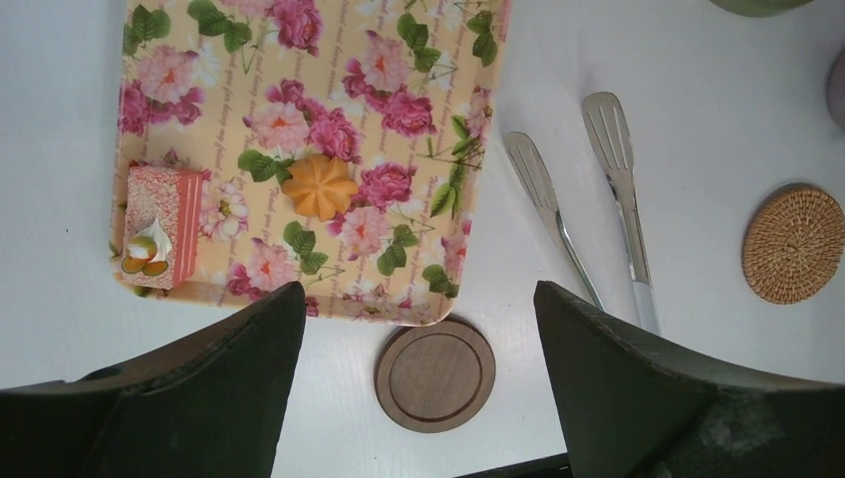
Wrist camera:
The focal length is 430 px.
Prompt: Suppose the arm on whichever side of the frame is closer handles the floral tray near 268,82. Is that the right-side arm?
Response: no

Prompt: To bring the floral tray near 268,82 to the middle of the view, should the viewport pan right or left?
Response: left

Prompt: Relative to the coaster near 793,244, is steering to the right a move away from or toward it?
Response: toward

